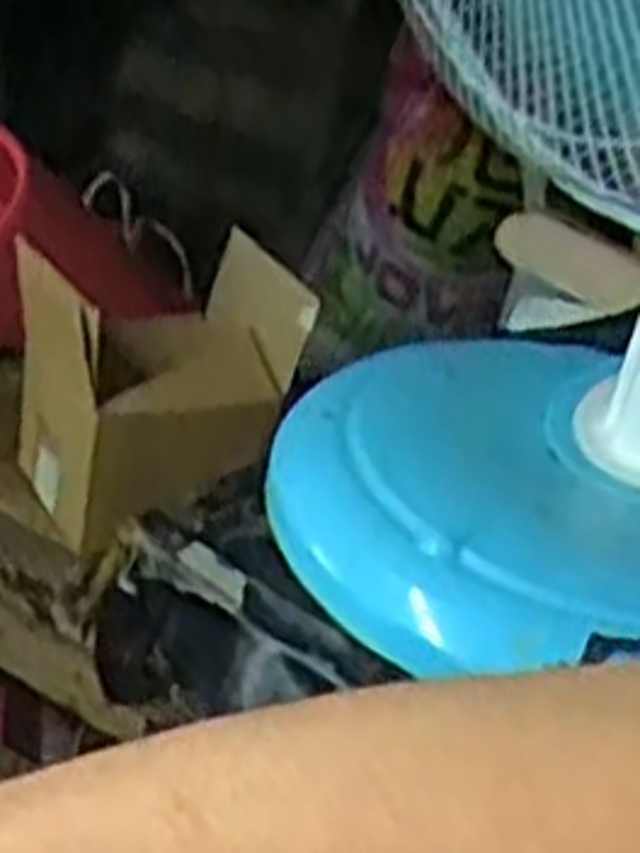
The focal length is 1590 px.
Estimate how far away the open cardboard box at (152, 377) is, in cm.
104.2
